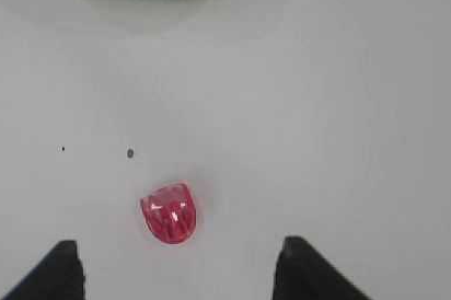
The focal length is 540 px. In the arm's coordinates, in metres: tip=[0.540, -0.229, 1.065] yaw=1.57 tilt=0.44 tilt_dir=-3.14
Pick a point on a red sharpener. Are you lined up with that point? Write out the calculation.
Red sharpener: pixel (169, 212)
Going straight down, the gripper lands at: (170, 181)
Gap right in the picture ~ -0.001 m
Gap up in the picture ~ -0.021 m
Picture right, in the arm's axes = (cos(yaw), sin(yaw)) = (cos(1.57), sin(1.57)) = (0.001, 1.000)
Picture up, in the arm's axes = (-sin(yaw), cos(yaw)) = (-1.000, 0.001)
Move = gap right * picture right + gap up * picture up = -0.001 * (0.001, 1.000) + (-0.021) * (-1.000, 0.001) = (0.021, -0.001) m
Target = tip + move = (0.540, -0.229) + (0.021, -0.001) = (0.561, -0.230) m
Distance to move = sqrt(0.021**2 + (-0.001)**2) = 0.021 m
Lined up (within 0.02 m)? 0.021 >= 0.02, so no
